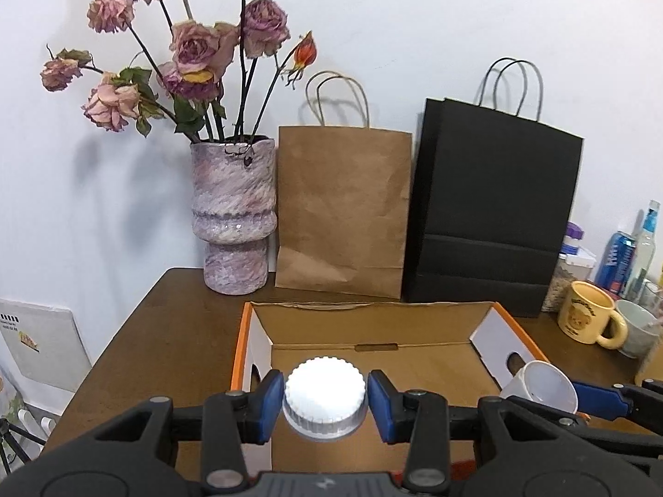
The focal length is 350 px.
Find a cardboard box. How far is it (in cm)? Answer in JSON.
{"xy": [453, 350], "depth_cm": 45.0}
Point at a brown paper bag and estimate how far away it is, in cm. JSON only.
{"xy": [342, 180], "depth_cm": 50.0}
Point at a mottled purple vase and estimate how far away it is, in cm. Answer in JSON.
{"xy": [235, 217], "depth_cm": 46.5}
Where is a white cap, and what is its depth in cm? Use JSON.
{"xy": [324, 404], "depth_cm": 14.0}
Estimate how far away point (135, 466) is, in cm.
5.6
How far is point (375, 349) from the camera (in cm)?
44.6
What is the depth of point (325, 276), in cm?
55.8
